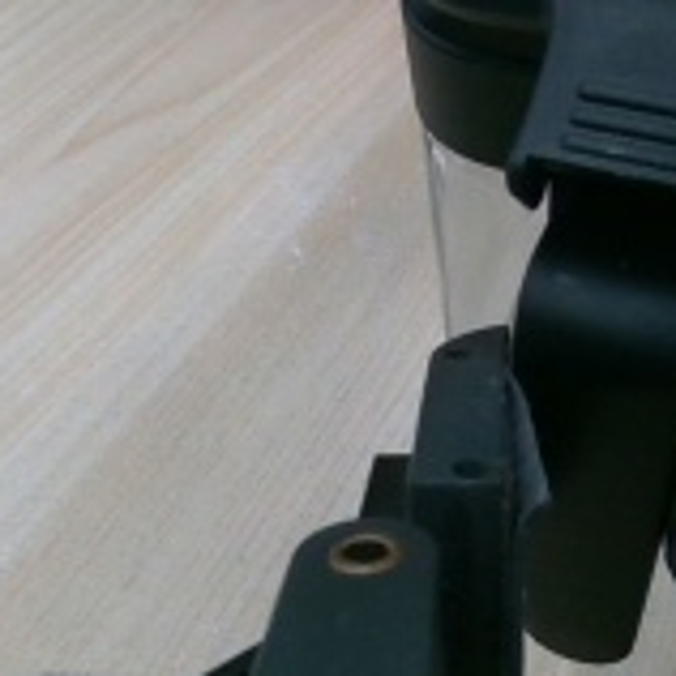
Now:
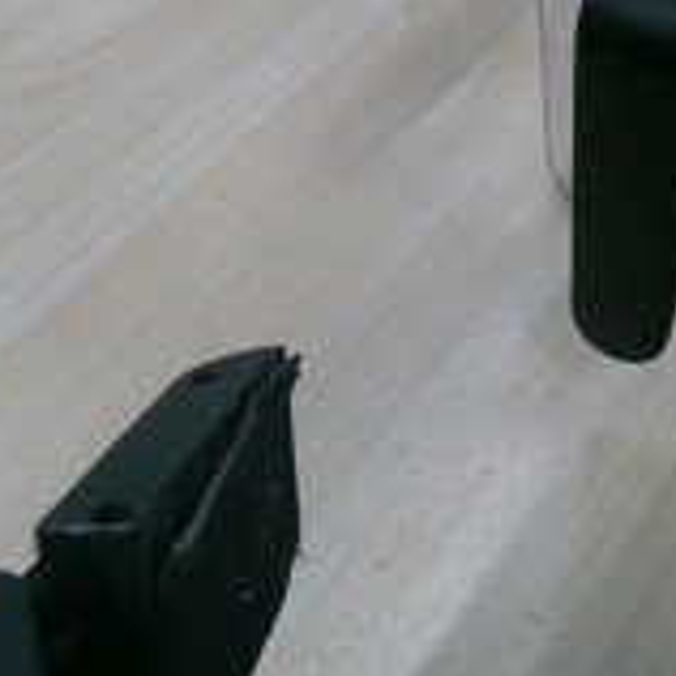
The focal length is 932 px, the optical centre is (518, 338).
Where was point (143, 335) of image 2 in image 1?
out of view
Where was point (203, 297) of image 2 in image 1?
[113, 634]
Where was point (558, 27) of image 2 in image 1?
[520, 290]
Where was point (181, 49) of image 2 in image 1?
[47, 310]
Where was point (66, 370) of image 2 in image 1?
out of view
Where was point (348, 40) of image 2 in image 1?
[244, 281]
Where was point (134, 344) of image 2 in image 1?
out of view
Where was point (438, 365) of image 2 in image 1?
out of view
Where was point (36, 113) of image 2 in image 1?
out of view
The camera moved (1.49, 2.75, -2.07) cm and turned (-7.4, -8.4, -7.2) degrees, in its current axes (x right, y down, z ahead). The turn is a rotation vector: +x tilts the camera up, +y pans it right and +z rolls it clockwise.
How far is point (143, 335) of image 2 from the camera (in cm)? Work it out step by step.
Match in image 1: out of view, so can't triangulate
Depth by eye ≈ 17.1 cm
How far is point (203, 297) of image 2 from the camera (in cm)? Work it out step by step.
Match in image 1: (113, 634)
Lens distortion: small
Without the rotation = (113, 634) rotated by (7.4, 8.4, 7.2) degrees = (252, 454)
Disparity in y = 454 - 297 = 157 px
Pixels from centre = 454 - 338 = 116 px
Depth = (focal length * move down - pixels from centre * move ahead) / disparity = (932 * 2.75 - 116 * (-2.07)) / 157 = (2563 - (-240.12)) / 157 = 2803.12 / 157 = 17.9 cm
